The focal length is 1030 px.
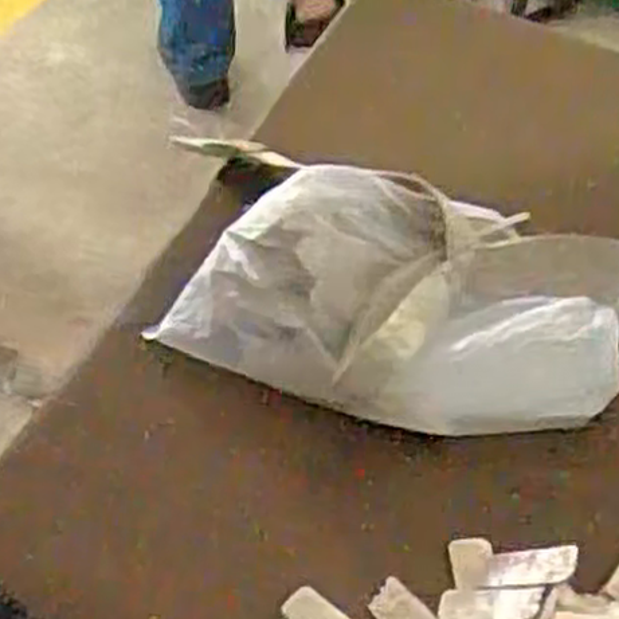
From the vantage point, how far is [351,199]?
0.481m

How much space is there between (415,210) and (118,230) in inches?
50.41

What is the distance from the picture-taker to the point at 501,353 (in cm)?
44.0

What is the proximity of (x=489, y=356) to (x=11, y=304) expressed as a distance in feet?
3.671

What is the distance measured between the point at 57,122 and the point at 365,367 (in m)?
1.427

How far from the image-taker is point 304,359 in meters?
0.449

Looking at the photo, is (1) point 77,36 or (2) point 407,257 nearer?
(2) point 407,257

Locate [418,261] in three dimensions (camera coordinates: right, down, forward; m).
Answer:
(0.049, -0.021, 0.479)

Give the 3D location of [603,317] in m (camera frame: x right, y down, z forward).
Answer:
(0.126, 0.004, 0.451)

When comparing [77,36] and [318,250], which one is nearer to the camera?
[318,250]

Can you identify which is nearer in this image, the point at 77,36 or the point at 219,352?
the point at 219,352

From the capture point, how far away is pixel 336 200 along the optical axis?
479mm

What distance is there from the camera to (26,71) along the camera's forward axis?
177.1 centimetres

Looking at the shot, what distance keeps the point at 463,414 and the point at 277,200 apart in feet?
0.424

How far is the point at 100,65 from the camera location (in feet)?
6.076

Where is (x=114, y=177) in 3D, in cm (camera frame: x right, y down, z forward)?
(-32.8, -21.7, 177.5)

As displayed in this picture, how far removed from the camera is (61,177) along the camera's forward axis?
1.712 metres

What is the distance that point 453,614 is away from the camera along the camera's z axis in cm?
39.0

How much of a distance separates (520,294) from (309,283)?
0.093 metres

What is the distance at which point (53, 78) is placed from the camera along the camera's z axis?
178.5 centimetres

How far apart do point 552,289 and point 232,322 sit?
5.57 inches
